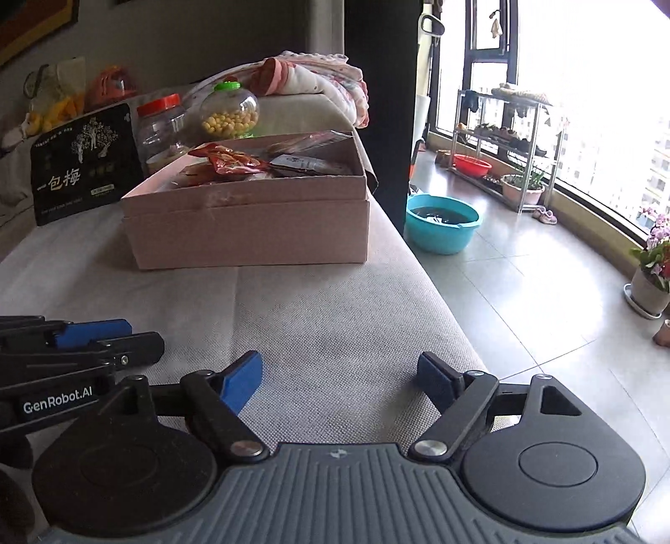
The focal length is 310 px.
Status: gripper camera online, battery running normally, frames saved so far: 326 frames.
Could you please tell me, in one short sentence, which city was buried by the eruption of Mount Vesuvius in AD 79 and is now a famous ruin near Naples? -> Pompeii was buried by the eruption of Mount Vesuvius in AD 79.
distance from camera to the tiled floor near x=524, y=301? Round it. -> 1.10 meters
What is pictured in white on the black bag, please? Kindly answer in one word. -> Tree
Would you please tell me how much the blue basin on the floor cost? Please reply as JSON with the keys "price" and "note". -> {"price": null, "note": "The price can't be told from the photo."}
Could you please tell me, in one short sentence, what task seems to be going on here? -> The gripper seems to be about to handle the packaged snacks in and around the box.
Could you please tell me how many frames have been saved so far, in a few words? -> 326 frames
